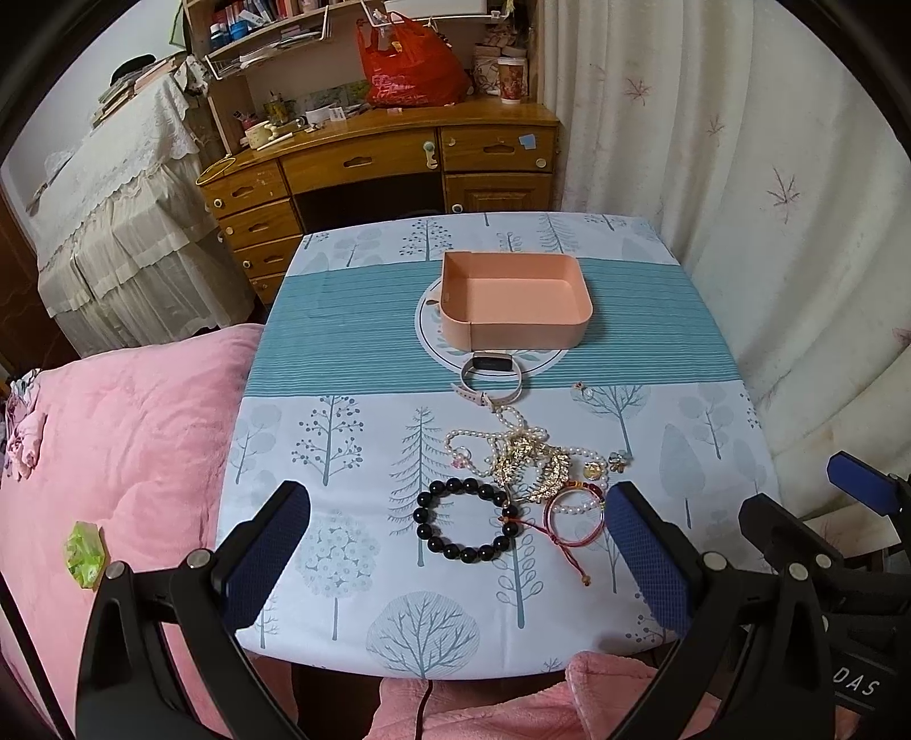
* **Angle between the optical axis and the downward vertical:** 35 deg
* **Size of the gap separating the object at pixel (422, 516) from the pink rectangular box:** 15.0 centimetres
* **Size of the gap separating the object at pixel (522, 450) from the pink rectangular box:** 10.0 centimetres
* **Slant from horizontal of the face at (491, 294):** 0 deg
